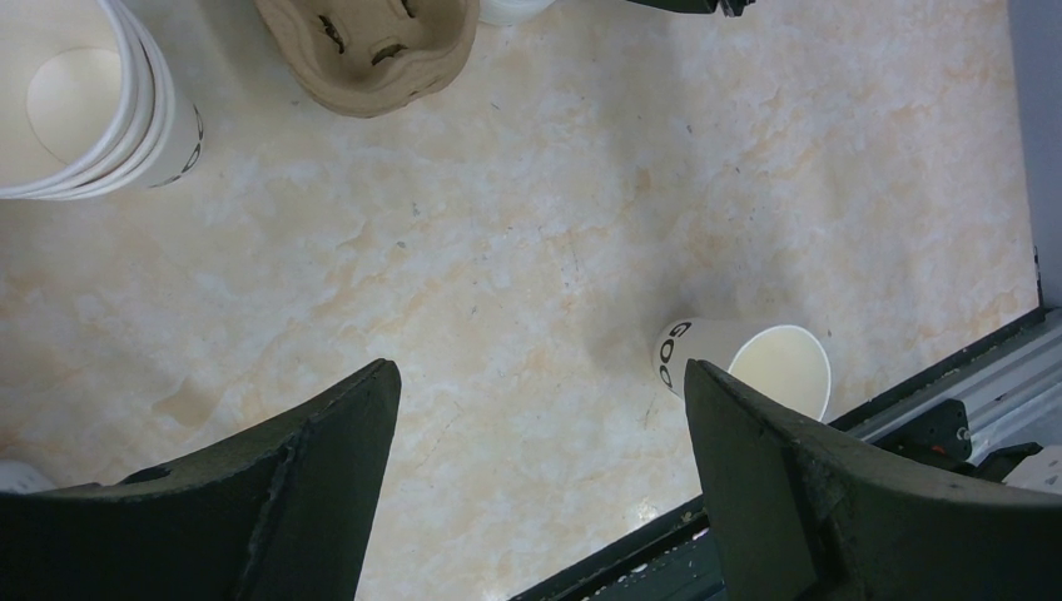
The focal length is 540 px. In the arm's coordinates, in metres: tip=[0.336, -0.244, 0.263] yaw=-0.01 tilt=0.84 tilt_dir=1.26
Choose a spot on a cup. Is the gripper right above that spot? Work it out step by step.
Cup: pixel (772, 356)
Where the gripper would land: (430, 300)
Gap right in the image ≈ 0.234 m
Gap up in the image ≈ -0.039 m
Image right, in the arm's axes = (cos(yaw), sin(yaw)) = (cos(-0.01), sin(-0.01)) = (1.000, -0.010)
Image up, in the arm's axes = (-sin(yaw), cos(yaw)) = (0.010, 1.000)
Move = gap right × image right + gap up × image up = 0.234 × (1.000, -0.010) + (-0.039) × (0.010, 1.000) = (0.234, -0.041) m
New position = tip + move = (0.336, -0.244) + (0.234, -0.041) = (0.570, -0.285) m
Distance to move = √(0.234² + (-0.041)²) = 0.238 m
Lined up (within 0.02 m)? 0.238 ≥ 0.02, so no
